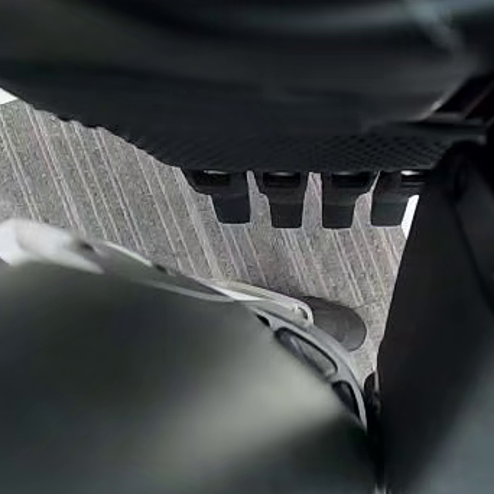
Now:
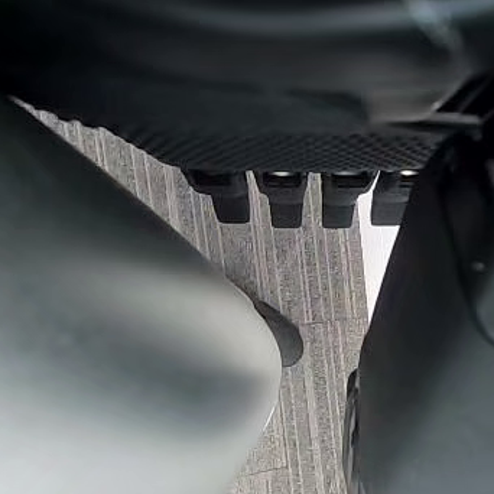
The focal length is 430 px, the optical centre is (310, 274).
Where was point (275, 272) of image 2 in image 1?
[313, 261]
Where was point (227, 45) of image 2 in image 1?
on the gripper
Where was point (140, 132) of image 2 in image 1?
on the gripper
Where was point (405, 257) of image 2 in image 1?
on the gripper
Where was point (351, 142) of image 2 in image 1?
on the gripper
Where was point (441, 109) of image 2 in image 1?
on the gripper
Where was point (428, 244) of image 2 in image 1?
on the gripper
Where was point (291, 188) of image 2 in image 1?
on the gripper
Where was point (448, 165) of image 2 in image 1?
on the gripper
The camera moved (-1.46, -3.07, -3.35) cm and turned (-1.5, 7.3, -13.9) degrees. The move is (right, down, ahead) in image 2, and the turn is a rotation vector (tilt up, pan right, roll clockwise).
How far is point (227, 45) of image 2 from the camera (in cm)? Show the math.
In image 1: it moves with the camera, so can't triangulate
Depth by eye: about 4.9 cm
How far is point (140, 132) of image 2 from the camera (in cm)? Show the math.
In image 1: it moves with the camera, so can't triangulate
Depth by eye: about 6.8 cm
